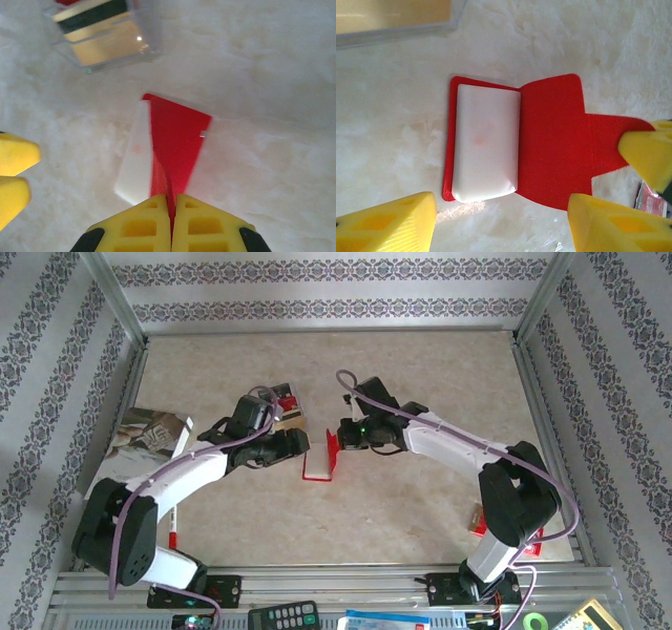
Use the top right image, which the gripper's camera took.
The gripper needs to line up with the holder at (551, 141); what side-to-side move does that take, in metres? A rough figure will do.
right 0.04 metres
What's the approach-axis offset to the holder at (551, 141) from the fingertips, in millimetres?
78 millimetres
